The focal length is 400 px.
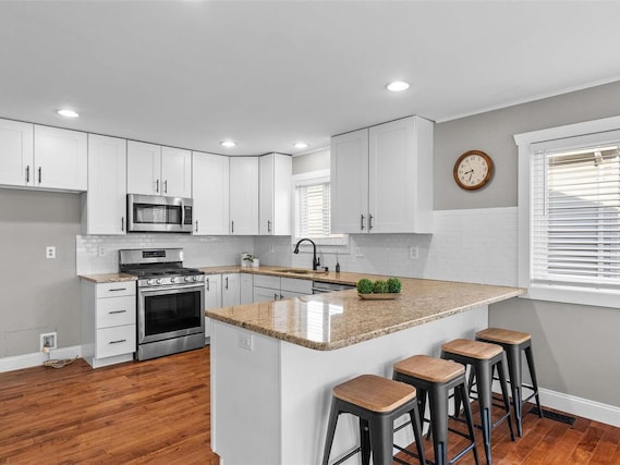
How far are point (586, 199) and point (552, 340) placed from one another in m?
1.05

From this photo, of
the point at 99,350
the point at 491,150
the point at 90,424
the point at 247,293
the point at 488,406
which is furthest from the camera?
the point at 247,293

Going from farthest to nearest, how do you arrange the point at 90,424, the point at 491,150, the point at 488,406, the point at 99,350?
1. the point at 99,350
2. the point at 491,150
3. the point at 90,424
4. the point at 488,406

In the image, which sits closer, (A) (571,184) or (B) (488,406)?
(B) (488,406)

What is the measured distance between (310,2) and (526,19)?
1.06 metres

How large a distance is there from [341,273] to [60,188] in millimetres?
2941

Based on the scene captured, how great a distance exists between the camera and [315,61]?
94.4 inches

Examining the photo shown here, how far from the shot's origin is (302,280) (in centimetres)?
412

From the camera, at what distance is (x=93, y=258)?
436cm

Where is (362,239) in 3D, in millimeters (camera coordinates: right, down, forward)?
(569, 71, 4315)

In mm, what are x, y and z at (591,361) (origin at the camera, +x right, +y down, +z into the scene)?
(1949, 891, 2739)

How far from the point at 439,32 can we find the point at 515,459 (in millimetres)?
2408

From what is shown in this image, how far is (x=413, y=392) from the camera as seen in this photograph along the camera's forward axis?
5.77 ft

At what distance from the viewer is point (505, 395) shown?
8.15 feet

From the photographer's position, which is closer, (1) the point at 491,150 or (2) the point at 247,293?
(1) the point at 491,150

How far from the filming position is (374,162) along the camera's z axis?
3.72 metres

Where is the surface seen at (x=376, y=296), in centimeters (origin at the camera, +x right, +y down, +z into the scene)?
(40, 39, 240)

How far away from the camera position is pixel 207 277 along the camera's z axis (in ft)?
15.4

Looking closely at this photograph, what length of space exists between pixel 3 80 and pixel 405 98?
2.81 meters

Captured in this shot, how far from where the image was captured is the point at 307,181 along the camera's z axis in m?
4.95

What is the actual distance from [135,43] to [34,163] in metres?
2.23

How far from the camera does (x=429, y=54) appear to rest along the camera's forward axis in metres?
2.31
